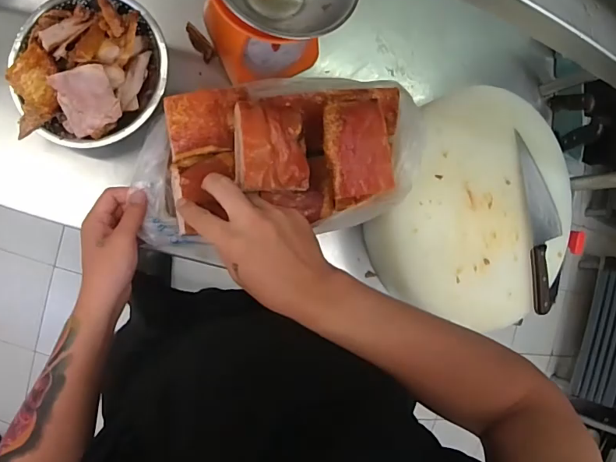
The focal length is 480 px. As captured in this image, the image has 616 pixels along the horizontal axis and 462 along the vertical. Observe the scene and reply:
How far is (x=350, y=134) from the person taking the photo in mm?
515

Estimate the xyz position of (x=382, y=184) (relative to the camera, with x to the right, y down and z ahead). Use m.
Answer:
(0.082, -0.049, 0.524)

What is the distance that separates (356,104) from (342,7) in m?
0.127

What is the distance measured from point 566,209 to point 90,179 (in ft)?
2.474

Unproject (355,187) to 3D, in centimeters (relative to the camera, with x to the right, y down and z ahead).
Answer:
(5.2, -4.6, 52.7)

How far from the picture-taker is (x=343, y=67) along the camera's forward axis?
0.720m

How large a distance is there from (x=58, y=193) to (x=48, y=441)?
35.2 cm

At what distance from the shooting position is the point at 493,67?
2.637 feet

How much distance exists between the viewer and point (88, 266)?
485 millimetres

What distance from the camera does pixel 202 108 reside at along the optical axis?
0.499m

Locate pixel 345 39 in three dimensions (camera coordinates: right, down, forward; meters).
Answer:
(0.067, -0.297, 0.717)

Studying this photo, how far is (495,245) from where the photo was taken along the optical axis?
27.09 inches

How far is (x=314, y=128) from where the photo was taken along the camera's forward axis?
0.548 metres

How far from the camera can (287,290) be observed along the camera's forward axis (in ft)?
1.440

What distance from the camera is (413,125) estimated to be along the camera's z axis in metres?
0.550

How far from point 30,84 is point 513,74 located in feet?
2.638
